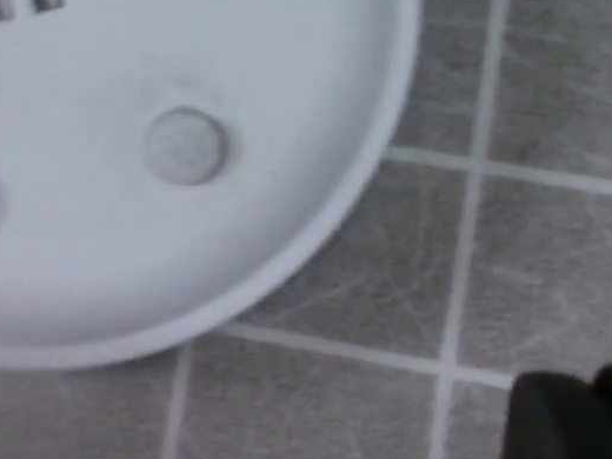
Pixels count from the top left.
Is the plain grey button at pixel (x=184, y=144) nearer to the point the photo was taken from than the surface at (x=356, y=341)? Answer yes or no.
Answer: yes
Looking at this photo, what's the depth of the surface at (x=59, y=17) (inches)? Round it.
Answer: 7in
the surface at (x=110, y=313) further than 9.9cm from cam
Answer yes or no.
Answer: yes
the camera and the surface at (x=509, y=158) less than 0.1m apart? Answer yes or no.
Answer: no
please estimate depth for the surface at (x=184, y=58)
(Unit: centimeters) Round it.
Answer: 17cm
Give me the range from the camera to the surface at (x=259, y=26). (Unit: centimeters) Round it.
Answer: 17cm
